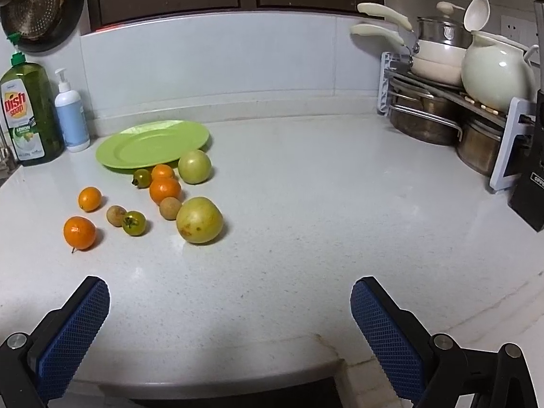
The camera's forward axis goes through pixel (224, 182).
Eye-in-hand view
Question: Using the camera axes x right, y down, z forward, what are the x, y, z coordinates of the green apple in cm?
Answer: (-5.1, -3.4, 41.8)

